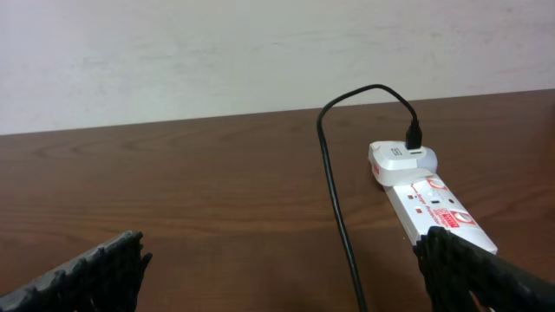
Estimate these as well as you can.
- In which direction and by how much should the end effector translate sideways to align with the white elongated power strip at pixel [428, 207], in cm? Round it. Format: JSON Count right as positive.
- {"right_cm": 16}
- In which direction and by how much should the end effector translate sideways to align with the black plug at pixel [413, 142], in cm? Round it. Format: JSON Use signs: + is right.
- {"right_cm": 16}
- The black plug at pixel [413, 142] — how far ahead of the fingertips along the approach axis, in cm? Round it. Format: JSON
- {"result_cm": 24}
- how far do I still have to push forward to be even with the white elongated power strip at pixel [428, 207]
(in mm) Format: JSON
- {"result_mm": 171}
